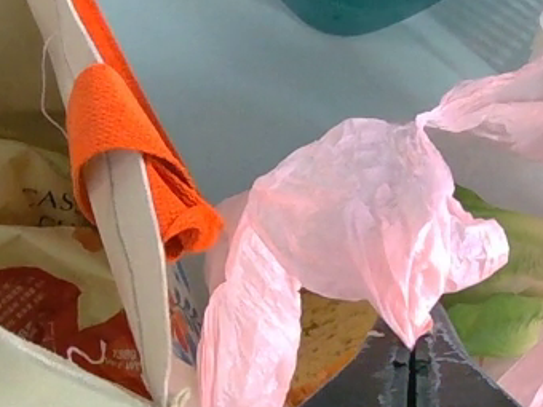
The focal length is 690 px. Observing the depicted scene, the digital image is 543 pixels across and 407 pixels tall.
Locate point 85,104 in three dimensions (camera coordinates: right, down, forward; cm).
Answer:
(-6.8, -3.7, 28.3)

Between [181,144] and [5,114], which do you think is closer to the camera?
[5,114]

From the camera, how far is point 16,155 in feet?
1.33

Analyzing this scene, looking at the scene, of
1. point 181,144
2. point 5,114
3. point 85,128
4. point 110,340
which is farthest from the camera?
point 181,144

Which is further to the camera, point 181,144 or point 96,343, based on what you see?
point 181,144

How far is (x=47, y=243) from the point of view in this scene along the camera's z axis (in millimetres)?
377

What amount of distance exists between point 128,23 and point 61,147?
181 millimetres

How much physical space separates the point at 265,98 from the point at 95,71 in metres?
0.31

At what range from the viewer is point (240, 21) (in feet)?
2.05

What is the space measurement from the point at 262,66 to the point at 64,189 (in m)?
0.24

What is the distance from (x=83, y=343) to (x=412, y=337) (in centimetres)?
31.6

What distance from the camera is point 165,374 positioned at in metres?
0.22

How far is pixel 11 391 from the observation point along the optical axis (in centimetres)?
23.9

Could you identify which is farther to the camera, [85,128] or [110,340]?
[110,340]

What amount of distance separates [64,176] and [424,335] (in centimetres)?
33.8

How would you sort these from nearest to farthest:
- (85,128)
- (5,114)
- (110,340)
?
(85,128), (110,340), (5,114)

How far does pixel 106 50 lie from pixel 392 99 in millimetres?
329

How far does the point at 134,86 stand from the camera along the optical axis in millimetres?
293

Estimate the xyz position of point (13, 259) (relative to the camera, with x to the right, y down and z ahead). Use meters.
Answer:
(-0.129, 0.029, 0.390)

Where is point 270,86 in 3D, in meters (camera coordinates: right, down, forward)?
(0.003, -0.097, 0.590)

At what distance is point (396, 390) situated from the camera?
0.09 m

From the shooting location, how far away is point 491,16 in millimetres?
637

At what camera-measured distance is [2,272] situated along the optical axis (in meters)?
0.42
